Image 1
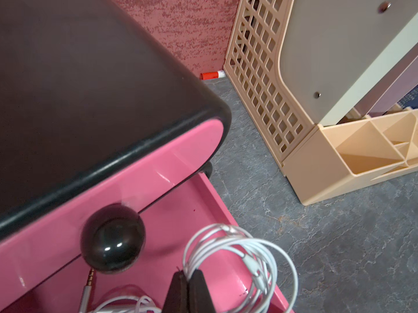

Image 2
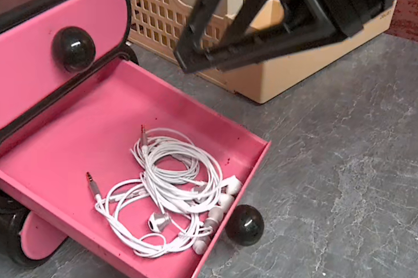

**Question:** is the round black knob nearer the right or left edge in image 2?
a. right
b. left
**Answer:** b. left

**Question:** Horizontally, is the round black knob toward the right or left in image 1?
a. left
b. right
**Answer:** a. left

